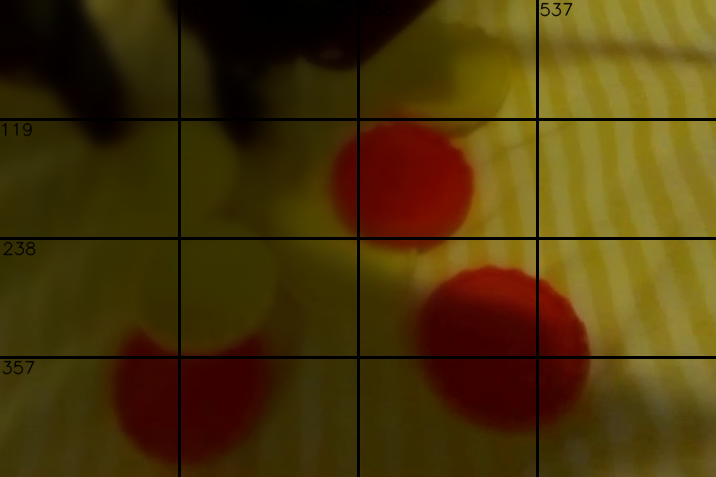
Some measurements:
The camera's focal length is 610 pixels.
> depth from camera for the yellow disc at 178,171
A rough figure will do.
It's roughly 6 inches from the lens.
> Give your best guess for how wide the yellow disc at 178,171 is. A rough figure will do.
Around 1 inch, I'd say.
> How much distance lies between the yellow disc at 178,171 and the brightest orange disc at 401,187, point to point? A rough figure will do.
Best guess: 2 inches.
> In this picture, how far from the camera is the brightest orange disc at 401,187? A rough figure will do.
The brightest orange disc at 401,187 sits about 5 inches away.
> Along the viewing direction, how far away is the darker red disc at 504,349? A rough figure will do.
That's 5 inches.
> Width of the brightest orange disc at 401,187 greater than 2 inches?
no
